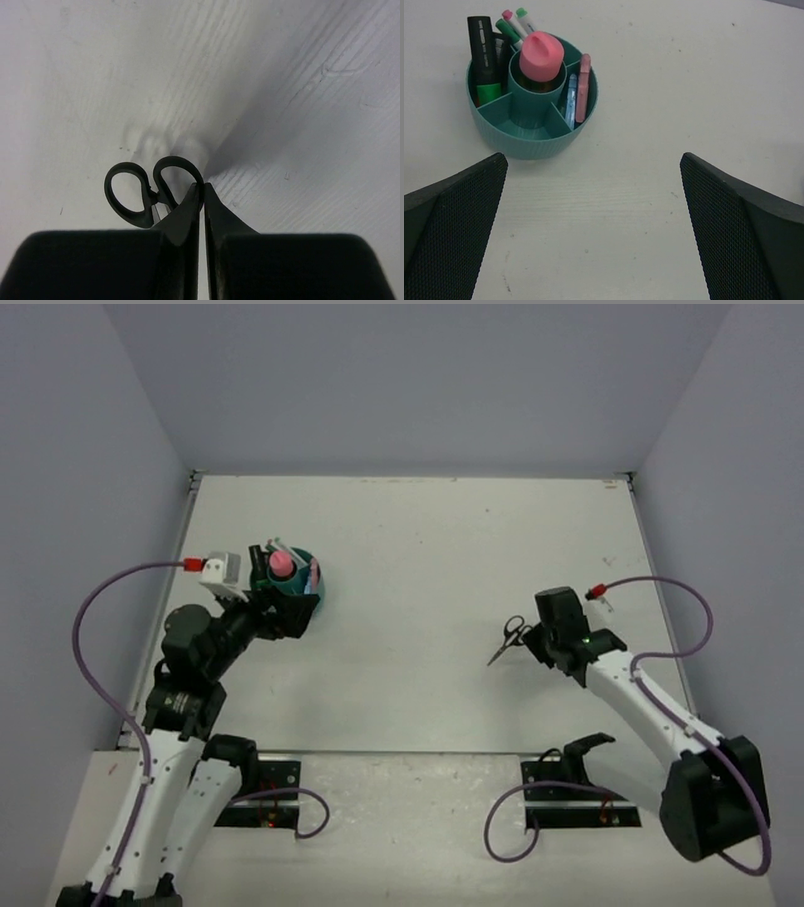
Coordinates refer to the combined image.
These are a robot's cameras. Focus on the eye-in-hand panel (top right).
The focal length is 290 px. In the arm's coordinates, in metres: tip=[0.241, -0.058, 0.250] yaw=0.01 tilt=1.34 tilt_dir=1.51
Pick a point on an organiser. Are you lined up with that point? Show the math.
Organiser: at (533, 129)
Going straight down, the gripper lands at: (535, 232)
Offset right in the picture ≈ -0.021 m
Offset up in the picture ≈ 0.120 m
Picture right, in the arm's axes = (cos(yaw), sin(yaw)) = (cos(0.01), sin(0.01)) = (1.000, 0.010)
Picture up, in the arm's axes = (-sin(yaw), cos(yaw)) = (-0.010, 1.000)
Move = offset right · picture right + offset up · picture up = -0.021 · (1.000, 0.010) + 0.120 · (-0.010, 1.000) = (-0.022, 0.120) m
Goal = tip + move = (0.241, -0.058) + (-0.022, 0.120) = (0.219, 0.062) m
Distance to move = √((-0.022)² + 0.120²) = 0.122 m
Lined up (within 0.02 m)? 0.122 ≥ 0.02, so no
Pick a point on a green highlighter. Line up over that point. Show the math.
Green highlighter: at (482, 53)
Going straight down, the gripper lands at: (535, 232)
Offset right in the picture ≈ -0.088 m
Offset up in the picture ≈ 0.164 m
Picture right, in the arm's axes = (cos(yaw), sin(yaw)) = (cos(0.01), sin(0.01)) = (1.000, 0.010)
Picture up, in the arm's axes = (-sin(yaw), cos(yaw)) = (-0.010, 1.000)
Move = offset right · picture right + offset up · picture up = -0.088 · (1.000, 0.010) + 0.164 · (-0.010, 1.000) = (-0.090, 0.163) m
Goal = tip + move = (0.241, -0.058) + (-0.090, 0.163) = (0.151, 0.105) m
Distance to move = √((-0.090)² + 0.163²) = 0.186 m
Lined up already (within 0.02 m)? 0.186 ≥ 0.02, so no
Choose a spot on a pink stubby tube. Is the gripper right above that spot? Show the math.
Pink stubby tube: at (541, 56)
Going straight down, the gripper lands at: (535, 232)
Offset right in the picture ≈ -0.027 m (measured parallel to the ground, though from here the point appears right of the landing spot)
Offset up in the picture ≈ 0.138 m
Picture right, in the arm's axes = (cos(yaw), sin(yaw)) = (cos(0.01), sin(0.01)) = (1.000, 0.010)
Picture up, in the arm's axes = (-sin(yaw), cos(yaw)) = (-0.010, 1.000)
Move = offset right · picture right + offset up · picture up = -0.027 · (1.000, 0.010) + 0.138 · (-0.010, 1.000) = (-0.028, 0.138) m
Goal = tip + move = (0.241, -0.058) + (-0.028, 0.138) = (0.213, 0.080) m
Distance to move = √((-0.028)² + 0.138²) = 0.141 m
Lined up (within 0.02 m)? 0.141 ≥ 0.02, so no
